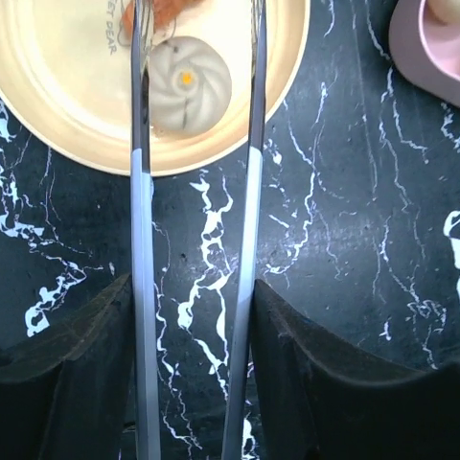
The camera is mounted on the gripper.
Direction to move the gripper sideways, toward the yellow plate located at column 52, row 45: left.
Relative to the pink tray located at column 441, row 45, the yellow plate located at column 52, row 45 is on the left in the image.
